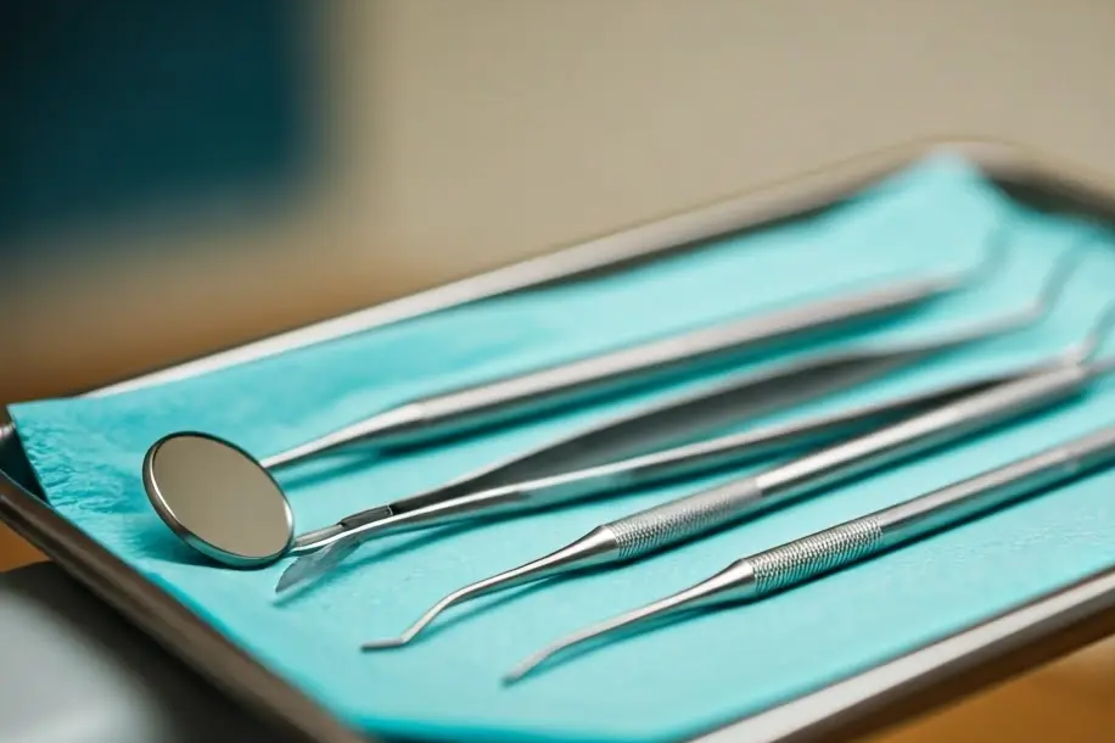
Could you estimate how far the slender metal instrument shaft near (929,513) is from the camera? 0.382 meters.
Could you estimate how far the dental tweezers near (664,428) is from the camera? 0.416 meters.
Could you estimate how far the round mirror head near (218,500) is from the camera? 0.375 meters.
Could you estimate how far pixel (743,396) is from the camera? 0.427 meters.
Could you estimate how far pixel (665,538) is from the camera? 0.377 meters.
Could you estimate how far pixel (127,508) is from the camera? 0.382 meters.
